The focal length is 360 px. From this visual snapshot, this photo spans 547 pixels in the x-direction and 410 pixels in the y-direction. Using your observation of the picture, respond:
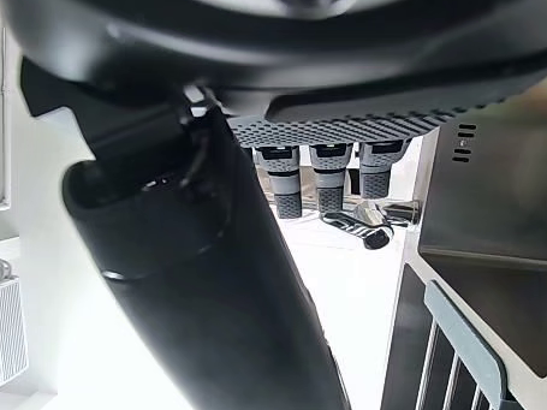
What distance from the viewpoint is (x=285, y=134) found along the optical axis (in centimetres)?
9.0

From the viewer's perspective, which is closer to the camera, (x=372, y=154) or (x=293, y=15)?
(x=293, y=15)

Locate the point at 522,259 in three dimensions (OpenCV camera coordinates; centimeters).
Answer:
(28.5, 6.2, 40.0)

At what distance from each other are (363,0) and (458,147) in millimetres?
418

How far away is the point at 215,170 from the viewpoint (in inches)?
2.19

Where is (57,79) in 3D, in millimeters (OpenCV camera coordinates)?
(-31, -18, 55)

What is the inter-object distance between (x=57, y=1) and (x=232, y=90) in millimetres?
23

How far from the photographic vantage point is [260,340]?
6.2cm

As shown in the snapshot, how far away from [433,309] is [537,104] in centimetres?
24.7

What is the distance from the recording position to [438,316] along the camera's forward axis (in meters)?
0.327

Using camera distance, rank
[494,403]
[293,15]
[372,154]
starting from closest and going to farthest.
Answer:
[293,15] < [372,154] < [494,403]

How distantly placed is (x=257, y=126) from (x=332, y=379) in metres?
0.059

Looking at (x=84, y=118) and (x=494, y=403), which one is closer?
(x=84, y=118)

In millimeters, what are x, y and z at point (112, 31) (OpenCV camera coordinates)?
(-20, -21, 47)

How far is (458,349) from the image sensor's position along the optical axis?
278 millimetres

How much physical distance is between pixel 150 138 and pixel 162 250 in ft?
0.054

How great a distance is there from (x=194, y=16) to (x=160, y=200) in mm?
24

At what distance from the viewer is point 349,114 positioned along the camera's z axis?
0.063 metres

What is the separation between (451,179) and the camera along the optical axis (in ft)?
1.362

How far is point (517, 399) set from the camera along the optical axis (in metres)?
0.197

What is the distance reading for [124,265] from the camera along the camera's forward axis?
0.056m

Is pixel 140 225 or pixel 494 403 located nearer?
pixel 140 225

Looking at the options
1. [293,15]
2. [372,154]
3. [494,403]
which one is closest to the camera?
[293,15]
